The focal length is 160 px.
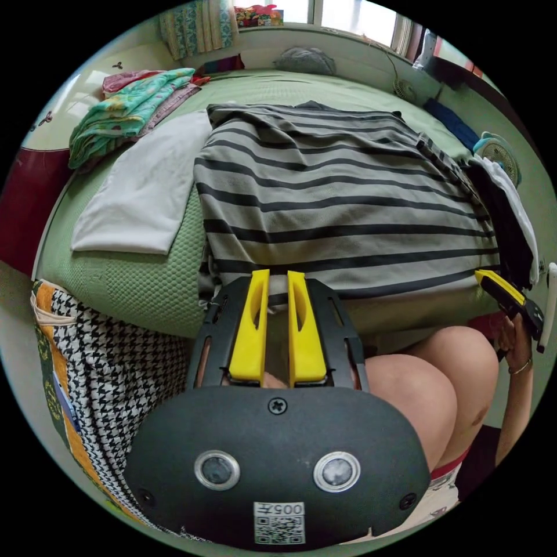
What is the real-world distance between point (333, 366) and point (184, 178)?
27.7 cm

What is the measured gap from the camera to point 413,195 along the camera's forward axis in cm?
16.6

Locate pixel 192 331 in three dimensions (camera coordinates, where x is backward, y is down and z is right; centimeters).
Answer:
(-18.9, 6.2, -11.5)

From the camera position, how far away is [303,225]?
168 mm

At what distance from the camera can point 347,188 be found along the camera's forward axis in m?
0.169

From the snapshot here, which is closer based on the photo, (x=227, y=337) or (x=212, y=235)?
(x=227, y=337)

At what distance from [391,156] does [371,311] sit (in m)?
0.244

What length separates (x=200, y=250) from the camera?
16.8 centimetres

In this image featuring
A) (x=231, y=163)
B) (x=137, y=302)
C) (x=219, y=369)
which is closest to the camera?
(x=219, y=369)

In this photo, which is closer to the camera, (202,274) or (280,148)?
(202,274)

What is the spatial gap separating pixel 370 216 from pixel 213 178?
183 mm

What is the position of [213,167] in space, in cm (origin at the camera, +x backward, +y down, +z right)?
(-14.2, -12.7, -7.4)

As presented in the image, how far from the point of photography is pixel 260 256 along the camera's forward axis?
0.167m

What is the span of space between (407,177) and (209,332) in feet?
1.041

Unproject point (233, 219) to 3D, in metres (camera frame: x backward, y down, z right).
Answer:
(-0.155, -0.066, -0.048)

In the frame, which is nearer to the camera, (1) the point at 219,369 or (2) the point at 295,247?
(1) the point at 219,369

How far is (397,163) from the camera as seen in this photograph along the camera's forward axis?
6.93 inches

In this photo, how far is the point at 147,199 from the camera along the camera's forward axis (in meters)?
0.176

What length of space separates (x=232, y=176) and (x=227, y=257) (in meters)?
0.090

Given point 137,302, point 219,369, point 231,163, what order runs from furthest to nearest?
point 137,302 > point 231,163 > point 219,369

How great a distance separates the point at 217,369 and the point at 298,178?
220 mm

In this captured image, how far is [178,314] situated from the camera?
0.176 m

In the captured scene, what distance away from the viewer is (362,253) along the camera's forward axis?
6.81 inches
